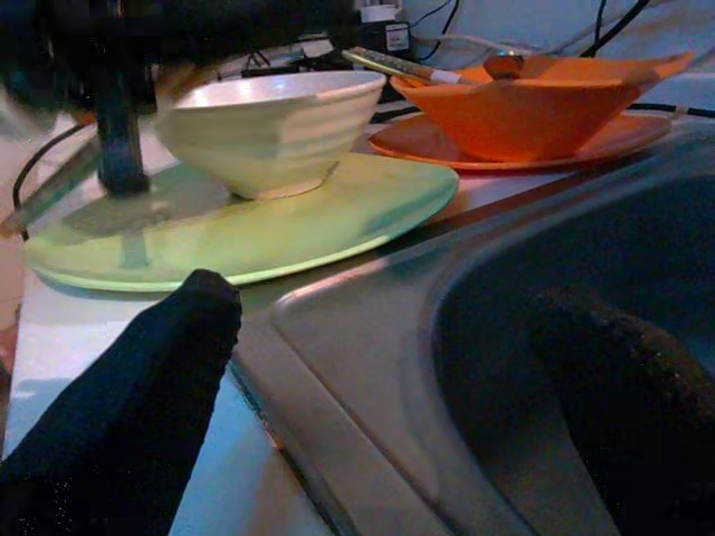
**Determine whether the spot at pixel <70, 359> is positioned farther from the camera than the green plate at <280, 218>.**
No.

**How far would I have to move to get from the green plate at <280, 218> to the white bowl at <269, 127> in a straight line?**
A string stretched from the green plate at <280, 218> to the white bowl at <269, 127> would measure 0.047 metres.

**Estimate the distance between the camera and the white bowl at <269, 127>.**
The camera sees the white bowl at <269, 127> at a depth of 0.232 metres.

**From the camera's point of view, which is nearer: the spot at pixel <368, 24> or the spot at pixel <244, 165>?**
Comparing the spot at pixel <368, 24> and the spot at pixel <244, 165>, the smaller distance from the camera belongs to the spot at pixel <244, 165>.

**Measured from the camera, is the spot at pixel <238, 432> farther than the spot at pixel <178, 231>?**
No.

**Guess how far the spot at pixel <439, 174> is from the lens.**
The spot at pixel <439, 174> is at a depth of 0.264 metres.

